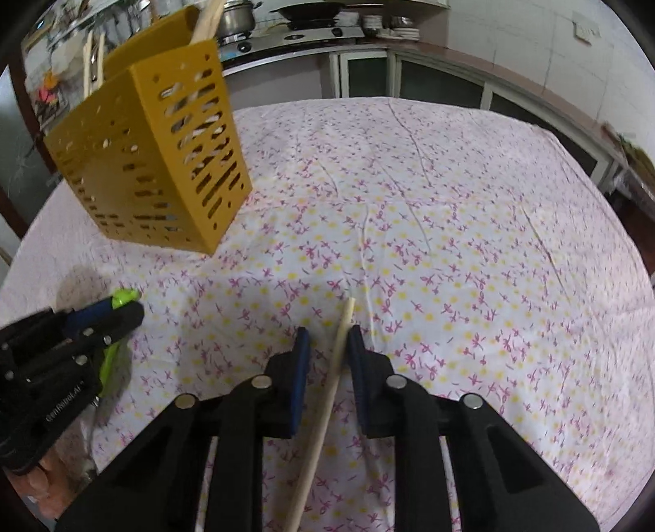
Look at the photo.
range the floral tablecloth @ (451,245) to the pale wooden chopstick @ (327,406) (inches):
4.7
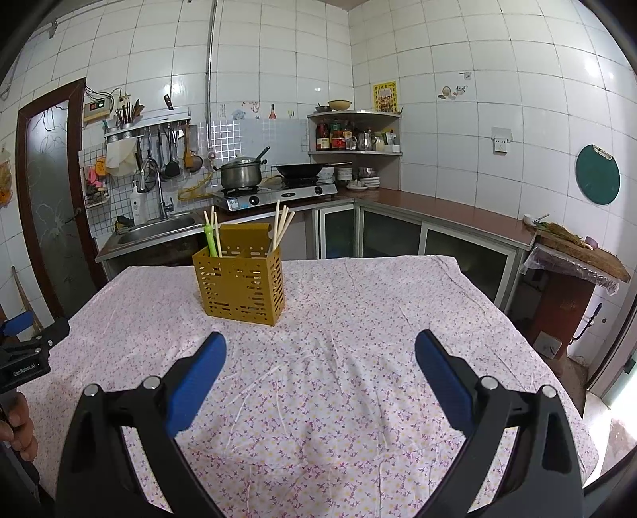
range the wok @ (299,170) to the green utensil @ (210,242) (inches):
45.5
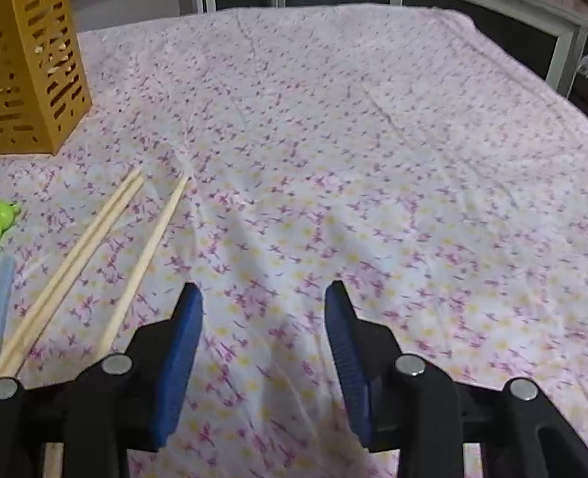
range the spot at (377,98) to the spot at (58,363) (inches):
11.0
